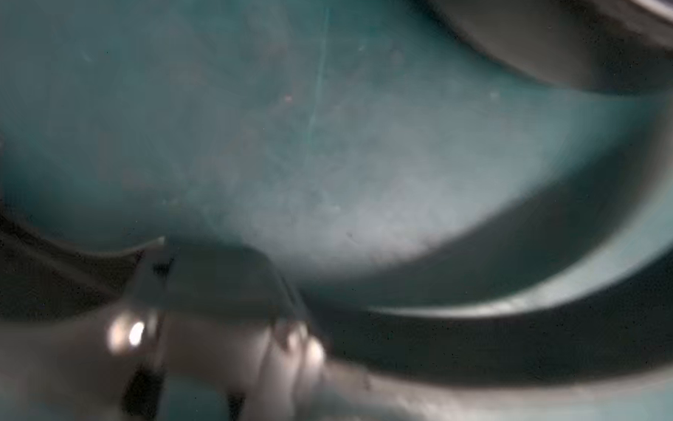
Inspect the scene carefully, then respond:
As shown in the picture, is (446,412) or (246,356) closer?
(246,356)

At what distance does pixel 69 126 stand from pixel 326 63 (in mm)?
48

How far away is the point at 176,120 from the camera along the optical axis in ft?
0.30

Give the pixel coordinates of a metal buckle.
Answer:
(208, 339)

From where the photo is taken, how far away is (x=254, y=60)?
0.10m

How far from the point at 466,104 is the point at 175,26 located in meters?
0.06

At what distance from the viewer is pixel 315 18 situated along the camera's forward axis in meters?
0.10

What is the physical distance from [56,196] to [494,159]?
0.284 feet

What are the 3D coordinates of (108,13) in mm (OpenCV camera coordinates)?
(-40, -32, 89)

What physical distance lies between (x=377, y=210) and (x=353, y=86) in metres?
0.02

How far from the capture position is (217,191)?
0.09 m

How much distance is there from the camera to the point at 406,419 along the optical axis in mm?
103

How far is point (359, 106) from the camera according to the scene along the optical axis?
101 mm

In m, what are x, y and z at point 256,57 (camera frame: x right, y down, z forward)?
(-0.015, -0.027, 0.096)

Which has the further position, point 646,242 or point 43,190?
point 646,242

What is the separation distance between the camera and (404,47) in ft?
0.34

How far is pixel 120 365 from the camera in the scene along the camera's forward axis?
5.7 cm

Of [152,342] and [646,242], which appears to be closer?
[152,342]
